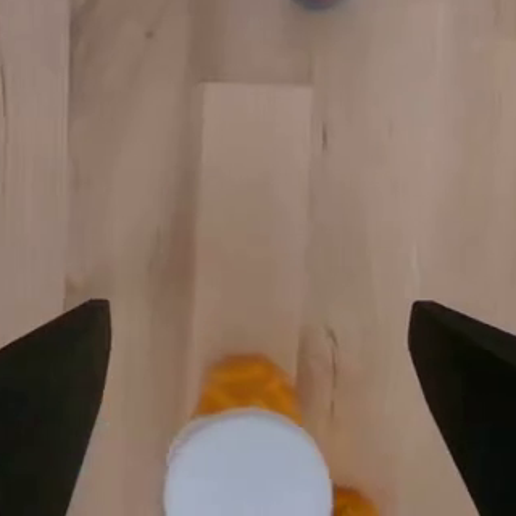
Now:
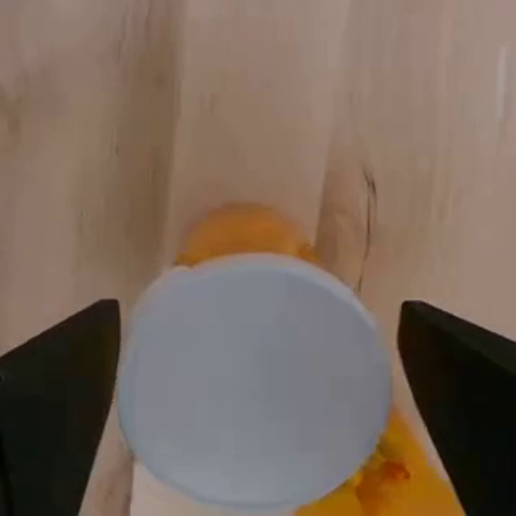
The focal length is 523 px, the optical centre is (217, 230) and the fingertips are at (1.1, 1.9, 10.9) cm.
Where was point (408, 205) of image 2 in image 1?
[361, 351]
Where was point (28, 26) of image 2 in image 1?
[91, 241]
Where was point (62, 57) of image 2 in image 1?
[113, 261]
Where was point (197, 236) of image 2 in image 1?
[209, 380]
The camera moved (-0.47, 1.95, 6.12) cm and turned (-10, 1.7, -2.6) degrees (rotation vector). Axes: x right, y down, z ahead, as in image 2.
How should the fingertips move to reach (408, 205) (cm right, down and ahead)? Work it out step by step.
Match in image 1: (361, 351)
Lens distortion: small
With the camera's turn undone = (361, 351) rotated by (10, -1.7, 2.6) degrees = (338, 263)
Disparity in x = 338 - 408 = -70 px
Pixels from centre = 338 - 217 = 121 px
Depth = (focal length * move right - pixels from centre * move ahead) / disparity = (523 * (-0.47) - 121 * 6.12) / (-70) = (-245.81 - 740.52) / (-70) = -986.33 / (-70) = 14.1 cm
Right of the camera = (x - centre x) * depth / focal length = (408 - 217) * 14.1 / 523 = 5.1 cm
Down from the camera = (y - centre y) * depth / focal length = (205 - 230) * 14.1 / 523 = -0.7 cm
From the fingertips = (right, down, depth) - fingertips = (5.1, -0.7, 14.1) - (1.1, 1.9, 10.9) = (4.0, -2.6, 3.2) cm
Between the fingers? no
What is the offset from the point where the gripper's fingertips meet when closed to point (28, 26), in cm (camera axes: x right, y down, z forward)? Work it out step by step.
Match in image 1: (91, 241)
Lens distortion: small
With the camera's turn undone = (91, 241) rotated by (10, -1.7, 2.6) degrees = (74, 143)
Disparity in y = 143 - 26 = 117 px
Pixels from centre = 143 - 230 = -87 px
Depth = (focal length * move down - pixels from centre * move ahead) / disparity = (523 * 1.95 - (-87) * 6.12) / 117 = (1019.85 - (-532.44)) / 117 = 1552.29 / 117 = 13.3 cm
Right of the camera = (x - centre x) * depth / focal length = (28 - 217) * 13.3 / 523 = -4.8 cm
Down from the camera = (y - centre y) * depth / focal length = (26 - 230) * 13.3 / 523 = -5.2 cm
From the fingertips = (right, down, depth) - fingertips = (-4.8, -5.2, 13.3) - (1.1, 1.9, 10.9) = (-5.9, -7.1, 2.4) cm
Between the fingers? no
